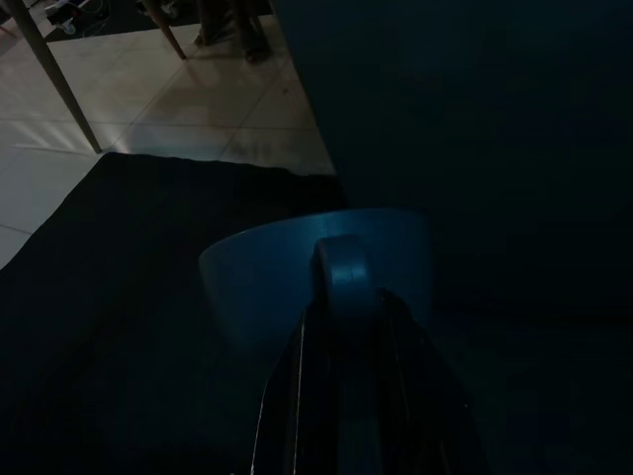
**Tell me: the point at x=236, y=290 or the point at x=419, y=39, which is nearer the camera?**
point at x=236, y=290

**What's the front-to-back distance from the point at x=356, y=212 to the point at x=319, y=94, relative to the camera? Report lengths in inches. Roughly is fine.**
13

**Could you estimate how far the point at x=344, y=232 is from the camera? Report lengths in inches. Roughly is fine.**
4

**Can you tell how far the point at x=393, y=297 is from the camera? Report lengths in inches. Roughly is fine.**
4

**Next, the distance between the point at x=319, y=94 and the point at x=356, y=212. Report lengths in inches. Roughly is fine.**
14

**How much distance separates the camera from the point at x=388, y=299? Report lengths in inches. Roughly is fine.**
4

